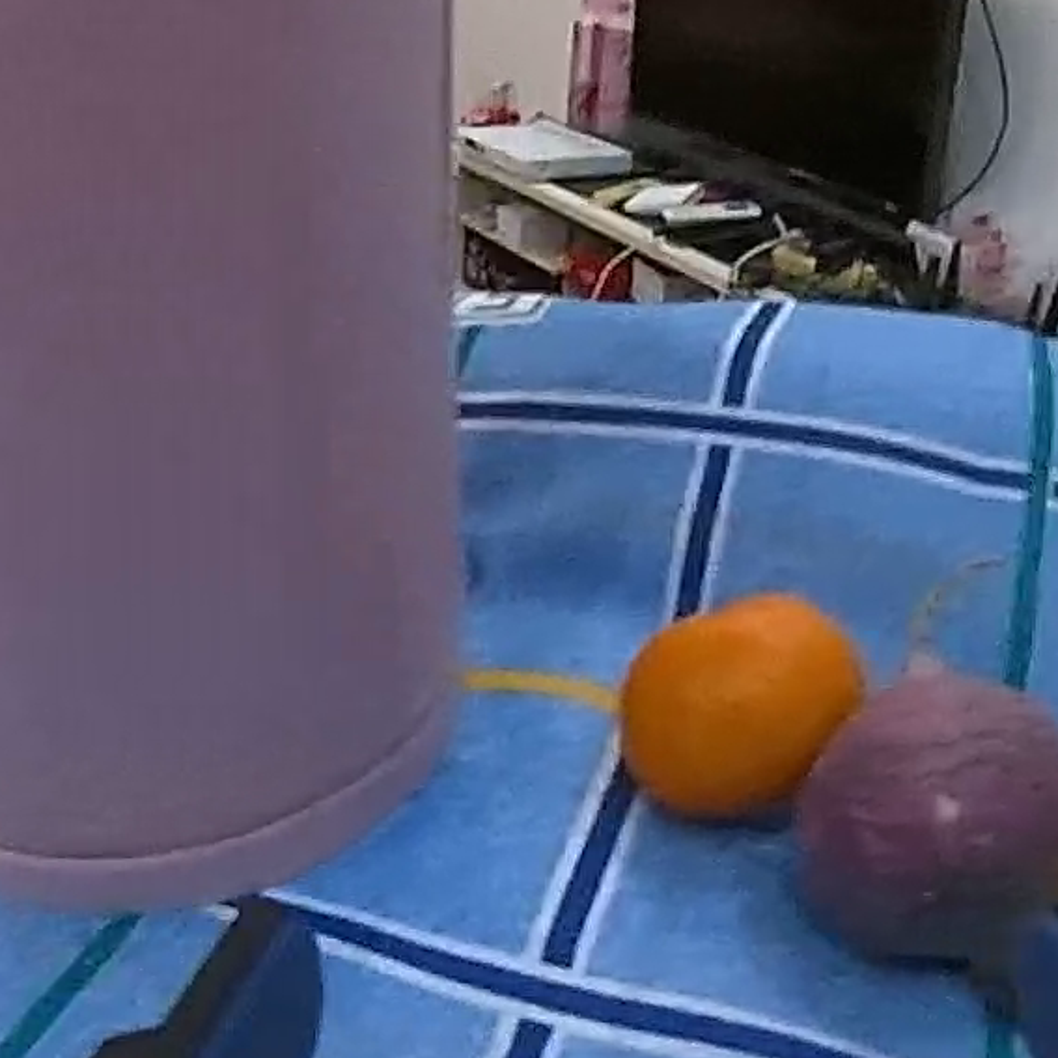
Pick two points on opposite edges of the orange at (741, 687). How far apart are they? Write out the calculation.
Actual size ≈ 4.6 cm
Edges: (658, 801), (805, 601)
Size in pixels = √((805 - 658)² + (801 - 601)²) = 248 px
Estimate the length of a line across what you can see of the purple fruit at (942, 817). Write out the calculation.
Actual size ≈ 4.8 cm
Edges: (893, 957), (990, 683)
Size in pixels = √((990 - 893)² + (957 - 683)²) = 291 px
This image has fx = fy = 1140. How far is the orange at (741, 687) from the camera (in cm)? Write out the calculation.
Distance = focal length · actual size / size in pixels = 1140 · 4.6 / 248 = 21.1 cm
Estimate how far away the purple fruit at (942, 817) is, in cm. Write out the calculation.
Distance = focal length · actual size / size in pixels = 1140 · 4.8 / 291 = 18.8 cm
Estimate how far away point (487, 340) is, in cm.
30.8
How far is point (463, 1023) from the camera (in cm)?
17.5
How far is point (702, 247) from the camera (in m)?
1.68
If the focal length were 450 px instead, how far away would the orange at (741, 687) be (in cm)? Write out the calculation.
Distance = focal length · actual size / size in pixels = 450 · 4.6 / 248 = 8.3 cm
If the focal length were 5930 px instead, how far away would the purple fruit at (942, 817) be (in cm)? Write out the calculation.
Distance = focal length · actual size / size in pixels = 5930 · 4.8 / 291 = 97.8 cm
